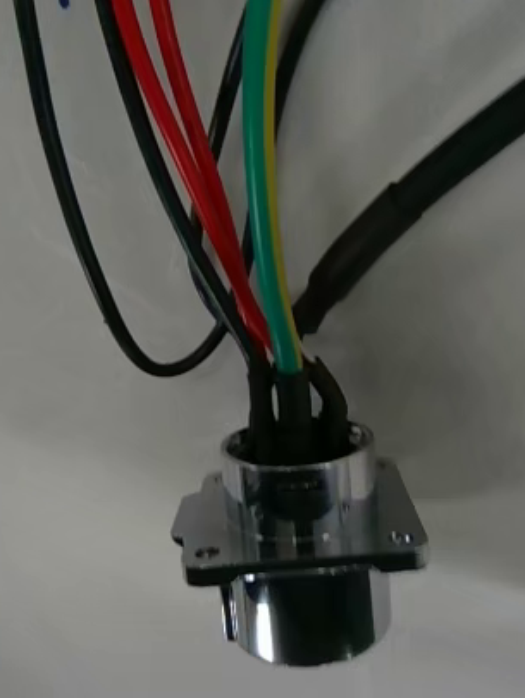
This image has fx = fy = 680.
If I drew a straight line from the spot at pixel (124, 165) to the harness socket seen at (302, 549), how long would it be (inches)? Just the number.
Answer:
2.3
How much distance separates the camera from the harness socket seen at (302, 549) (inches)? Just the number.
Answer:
3.6
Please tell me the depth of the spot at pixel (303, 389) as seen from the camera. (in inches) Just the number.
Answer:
3.7
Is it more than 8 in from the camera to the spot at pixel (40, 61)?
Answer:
no
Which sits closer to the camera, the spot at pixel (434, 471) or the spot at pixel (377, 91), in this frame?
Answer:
spot at pixel (377, 91)
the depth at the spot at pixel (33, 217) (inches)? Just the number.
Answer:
4.3
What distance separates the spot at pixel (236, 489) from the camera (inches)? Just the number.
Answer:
3.9
